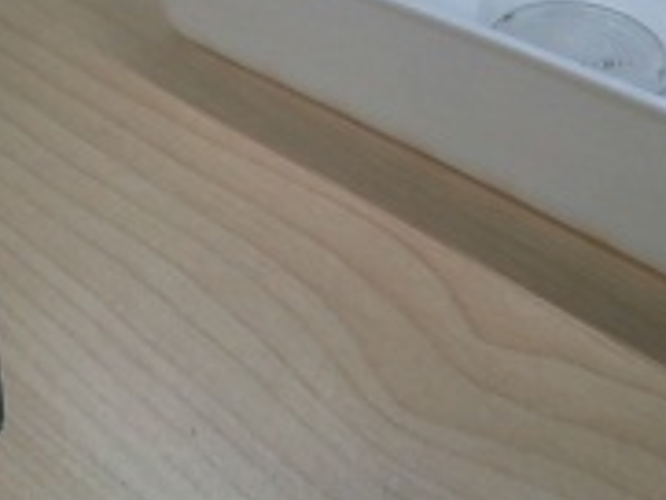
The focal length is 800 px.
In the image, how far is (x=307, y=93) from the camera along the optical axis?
0.225 metres

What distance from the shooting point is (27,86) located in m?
0.241

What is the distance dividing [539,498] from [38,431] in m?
0.100

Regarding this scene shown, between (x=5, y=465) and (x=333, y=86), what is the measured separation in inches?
4.78

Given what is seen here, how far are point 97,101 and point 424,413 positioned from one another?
138 mm

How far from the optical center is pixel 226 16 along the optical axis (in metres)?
0.221

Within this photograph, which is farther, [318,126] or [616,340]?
[318,126]

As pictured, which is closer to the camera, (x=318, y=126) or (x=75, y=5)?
(x=318, y=126)

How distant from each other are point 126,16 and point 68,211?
93 millimetres

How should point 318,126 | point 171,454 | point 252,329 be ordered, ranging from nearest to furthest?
point 171,454
point 252,329
point 318,126

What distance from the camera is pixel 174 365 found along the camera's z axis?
17.3cm

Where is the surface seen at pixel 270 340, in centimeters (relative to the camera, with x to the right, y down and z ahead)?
(-1.4, 2.0, 17.7)

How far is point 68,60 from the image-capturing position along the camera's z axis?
0.818ft

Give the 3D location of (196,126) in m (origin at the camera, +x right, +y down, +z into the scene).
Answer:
(-0.039, -0.035, 0.227)

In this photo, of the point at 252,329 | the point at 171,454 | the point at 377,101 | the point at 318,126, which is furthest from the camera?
the point at 318,126

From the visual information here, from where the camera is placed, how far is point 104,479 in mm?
155

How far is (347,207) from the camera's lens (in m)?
0.204

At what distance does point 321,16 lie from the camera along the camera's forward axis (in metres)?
0.192

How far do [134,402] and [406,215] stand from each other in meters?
0.081

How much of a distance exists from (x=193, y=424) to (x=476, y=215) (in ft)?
0.286

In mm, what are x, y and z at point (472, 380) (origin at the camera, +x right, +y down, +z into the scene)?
(29, 27, 170)

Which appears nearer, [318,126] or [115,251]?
[115,251]

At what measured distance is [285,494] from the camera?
15.3 cm
